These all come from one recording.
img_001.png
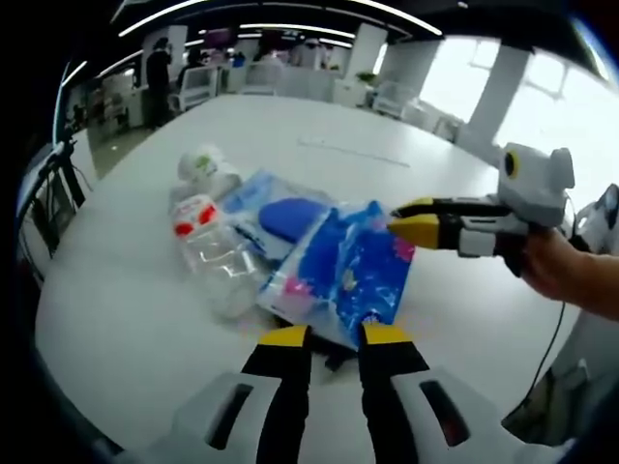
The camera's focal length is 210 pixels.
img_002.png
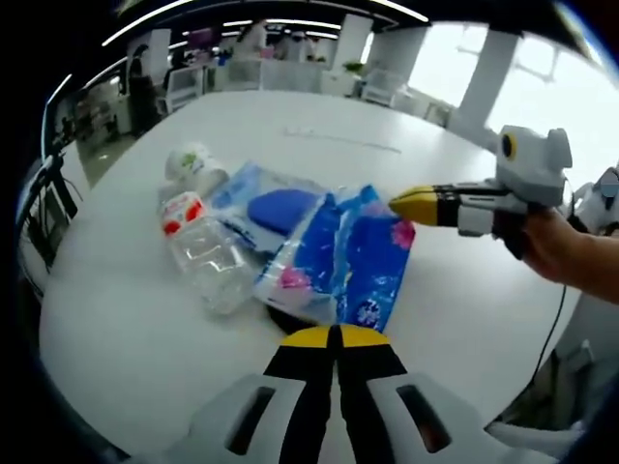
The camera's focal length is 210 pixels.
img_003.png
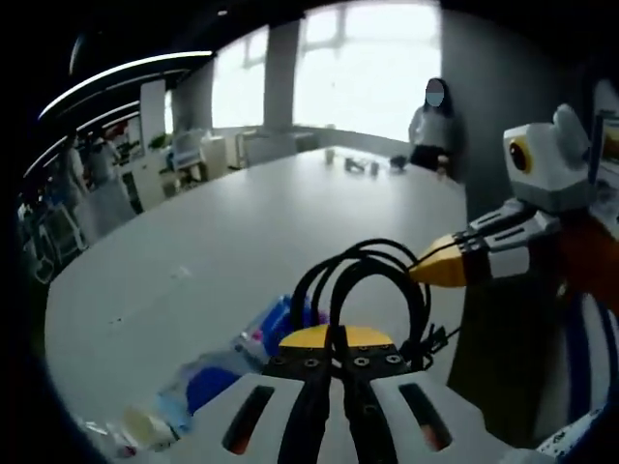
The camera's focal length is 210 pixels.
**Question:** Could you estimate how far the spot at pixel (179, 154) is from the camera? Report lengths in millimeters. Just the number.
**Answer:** 2023

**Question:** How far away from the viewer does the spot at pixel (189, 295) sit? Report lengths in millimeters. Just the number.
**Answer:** 361

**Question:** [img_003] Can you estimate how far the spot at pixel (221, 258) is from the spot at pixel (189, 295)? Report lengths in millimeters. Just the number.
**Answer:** 134

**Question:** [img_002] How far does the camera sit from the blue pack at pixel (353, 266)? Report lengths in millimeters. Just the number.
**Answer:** 158

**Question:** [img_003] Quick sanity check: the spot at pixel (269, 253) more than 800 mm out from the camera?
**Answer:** No

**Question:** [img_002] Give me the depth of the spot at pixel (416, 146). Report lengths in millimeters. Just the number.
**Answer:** 551

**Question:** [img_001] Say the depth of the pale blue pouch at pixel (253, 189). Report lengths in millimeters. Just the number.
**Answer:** 256

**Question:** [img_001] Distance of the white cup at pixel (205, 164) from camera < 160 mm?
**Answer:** No

